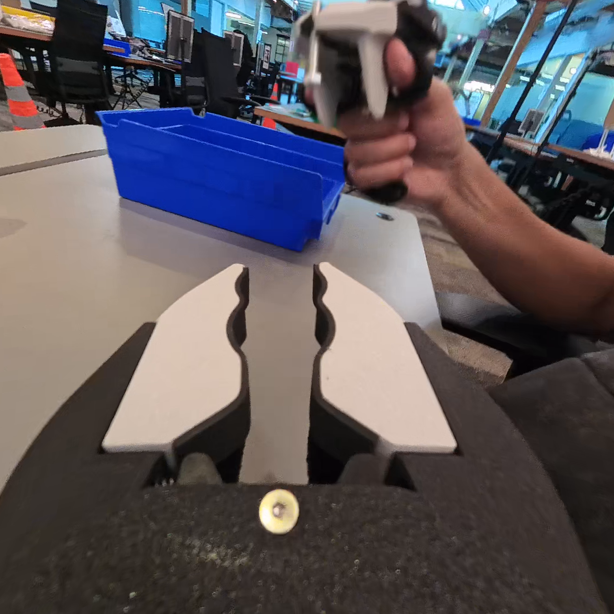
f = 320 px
### Which has the larger depth value, point [557, 219] or point [599, 11]?
point [599, 11]

### Which is closer: point [137, 450], point [90, 19]?
point [137, 450]

### What's the distance from my viewpoint to point [155, 254]? Answer in m. Round it.
0.3

### Say whether point [466, 251] is located less than 0.24 m from the camera that shot this.
no

### Distance of point [71, 16] from the lens? Answer in m. Round it.
1.9

### Point [599, 11] and point [155, 254]: distance? Answer in m. Round it.
7.8

